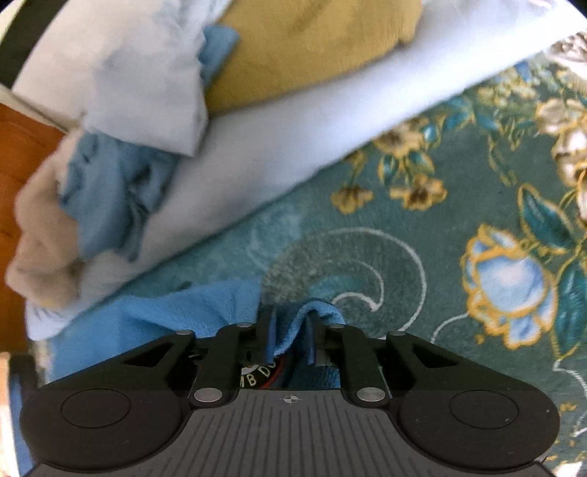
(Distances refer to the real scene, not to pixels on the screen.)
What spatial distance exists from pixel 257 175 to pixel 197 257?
0.11 m

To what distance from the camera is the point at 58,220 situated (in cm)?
26.8

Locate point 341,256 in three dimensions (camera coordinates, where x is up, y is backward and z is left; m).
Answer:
(-0.004, -0.203, -0.037)

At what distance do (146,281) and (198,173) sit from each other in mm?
158

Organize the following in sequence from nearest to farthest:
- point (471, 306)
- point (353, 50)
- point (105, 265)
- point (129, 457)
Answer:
1. point (129, 457)
2. point (471, 306)
3. point (353, 50)
4. point (105, 265)

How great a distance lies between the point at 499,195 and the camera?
0.511 ft

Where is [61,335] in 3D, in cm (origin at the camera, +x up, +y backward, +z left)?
(-17.9, -41.1, 48.8)

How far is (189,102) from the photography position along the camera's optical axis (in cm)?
21.6

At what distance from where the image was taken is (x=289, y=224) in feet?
0.76

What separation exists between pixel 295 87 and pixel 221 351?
0.706 ft

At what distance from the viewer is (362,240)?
199 millimetres

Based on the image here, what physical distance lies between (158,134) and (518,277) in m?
0.31

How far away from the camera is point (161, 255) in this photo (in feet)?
0.90

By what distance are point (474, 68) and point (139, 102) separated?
31.3cm

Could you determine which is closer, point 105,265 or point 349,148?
point 349,148

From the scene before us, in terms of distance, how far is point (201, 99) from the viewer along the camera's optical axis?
22.7 centimetres

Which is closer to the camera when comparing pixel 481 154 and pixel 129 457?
pixel 129 457

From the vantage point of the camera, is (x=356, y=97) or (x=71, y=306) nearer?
(x=356, y=97)

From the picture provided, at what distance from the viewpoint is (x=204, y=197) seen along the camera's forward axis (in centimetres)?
23.9

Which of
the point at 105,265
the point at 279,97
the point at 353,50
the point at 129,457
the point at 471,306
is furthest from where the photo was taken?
the point at 105,265

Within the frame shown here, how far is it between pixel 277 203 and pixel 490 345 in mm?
206

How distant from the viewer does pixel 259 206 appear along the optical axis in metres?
0.24

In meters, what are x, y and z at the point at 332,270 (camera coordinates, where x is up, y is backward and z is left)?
(-0.015, -0.203, -0.031)
